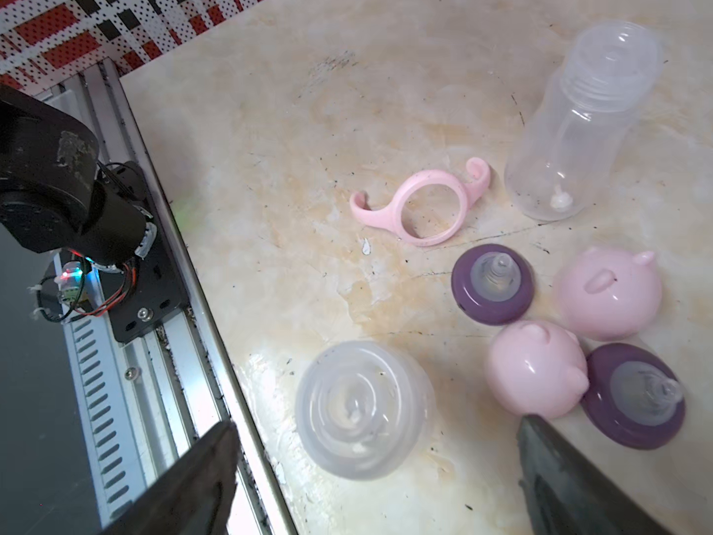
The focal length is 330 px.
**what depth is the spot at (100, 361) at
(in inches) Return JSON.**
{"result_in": 12.7}

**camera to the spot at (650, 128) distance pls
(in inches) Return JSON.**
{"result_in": 12.5}

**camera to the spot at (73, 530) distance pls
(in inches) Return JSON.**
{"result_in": 10.8}

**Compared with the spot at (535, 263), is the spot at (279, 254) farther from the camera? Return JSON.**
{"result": true}

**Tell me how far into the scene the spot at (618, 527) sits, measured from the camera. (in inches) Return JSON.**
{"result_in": 2.3}

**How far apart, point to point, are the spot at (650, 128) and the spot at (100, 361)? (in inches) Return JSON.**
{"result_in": 22.6}

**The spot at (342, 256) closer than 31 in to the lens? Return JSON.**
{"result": true}

